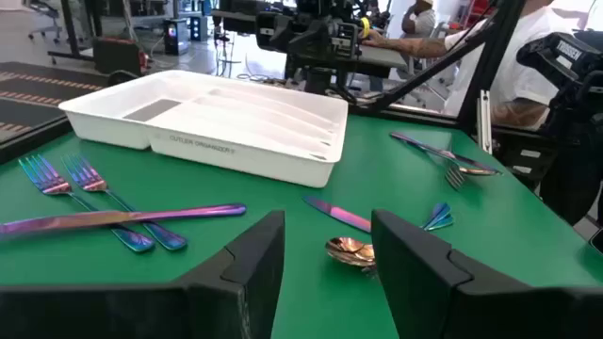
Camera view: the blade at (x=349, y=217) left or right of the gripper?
Right.

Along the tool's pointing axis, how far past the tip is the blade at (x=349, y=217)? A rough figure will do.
Roughly 0.24 m.

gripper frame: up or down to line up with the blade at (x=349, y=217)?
Down.

